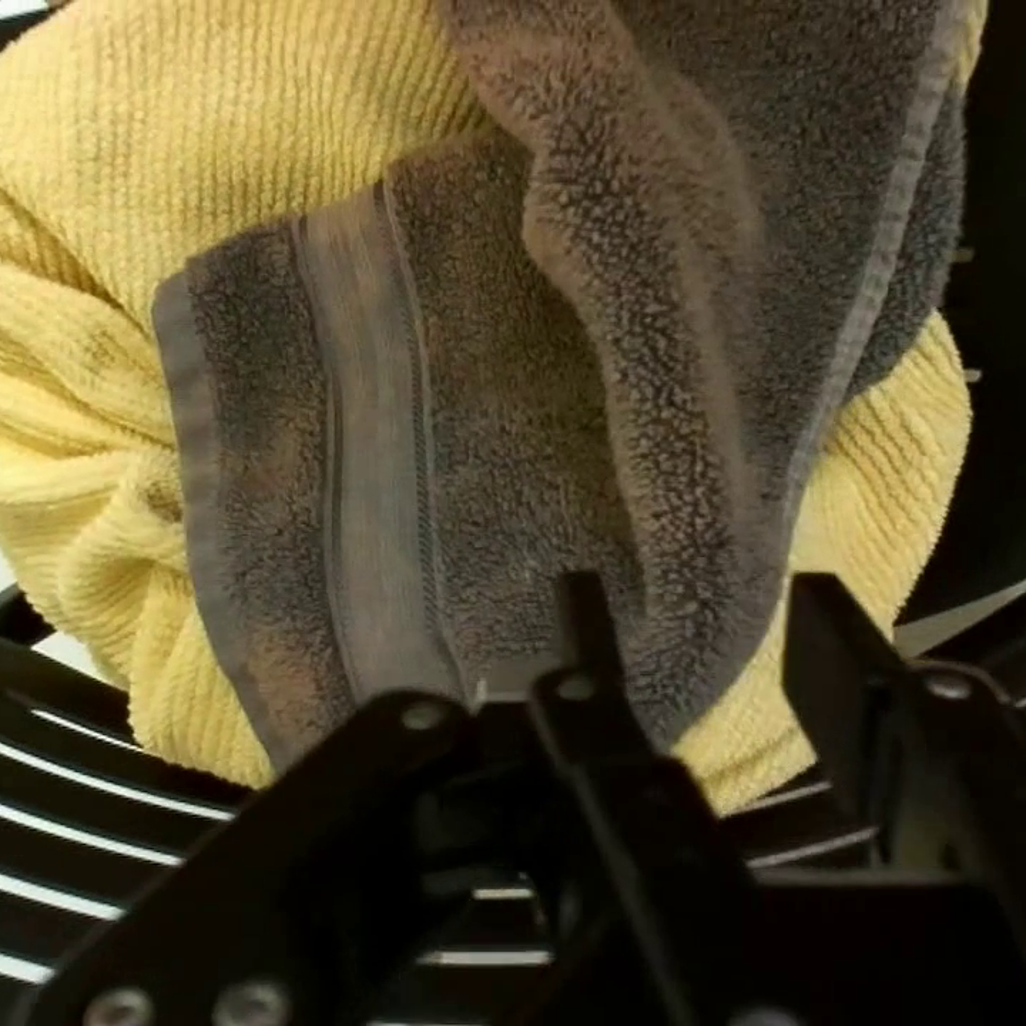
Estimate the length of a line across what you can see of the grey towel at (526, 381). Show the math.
Real size ≈ 22.7 cm
Endpoints: (168, 381), (872, 381)
Size in pixels = 872 − 168 = 704 px
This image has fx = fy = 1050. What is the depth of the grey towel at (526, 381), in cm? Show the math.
Distance from the camera = focal length × real size / size in pixels = 1050 × 22.7 / 704 = 33.9 cm
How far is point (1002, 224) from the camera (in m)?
0.38
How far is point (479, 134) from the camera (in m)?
0.35
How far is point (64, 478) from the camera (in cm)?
39.4
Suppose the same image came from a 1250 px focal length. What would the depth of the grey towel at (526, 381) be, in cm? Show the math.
Distance from the camera = focal length × real size / size in pixels = 1250 × 22.7 / 704 = 40.3 cm
